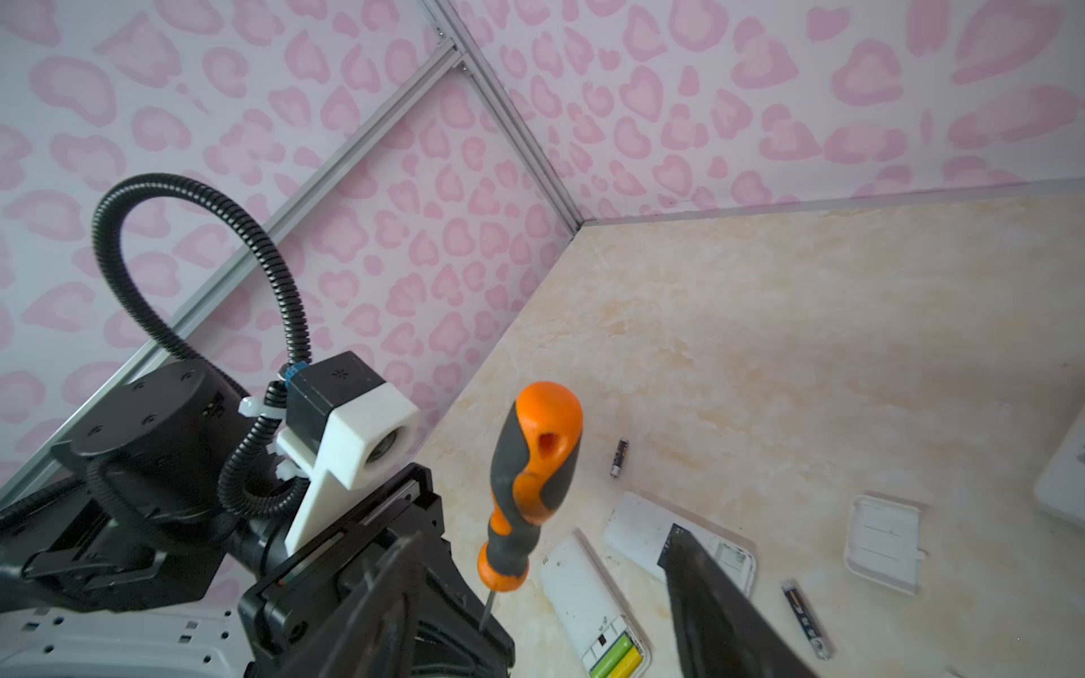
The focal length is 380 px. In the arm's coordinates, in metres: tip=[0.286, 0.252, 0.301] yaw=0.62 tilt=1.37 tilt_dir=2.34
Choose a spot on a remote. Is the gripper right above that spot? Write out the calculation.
Remote: at (577, 592)
Where the gripper would land: below the image
Error right in the image ~ -0.149 m
Error up in the image ~ 0.088 m
Image right, in the arm's axes = (cos(yaw), sin(yaw)) = (cos(0.62), sin(0.62)) = (0.814, 0.581)
Image up, in the arm's axes = (-sin(yaw), cos(yaw)) = (-0.581, 0.814)
Move = error right * image right + error up * image up = -0.149 * (0.814, 0.581) + 0.088 * (-0.581, 0.814) = (-0.172, -0.015) m
New position = tip + move = (0.286, 0.252) + (-0.172, -0.015) = (0.114, 0.237) m
Length of the move = sqrt((-0.172)**2 + (-0.015)**2) = 0.173 m
Lined up (within 0.02 m)? 0.173 >= 0.02, so no
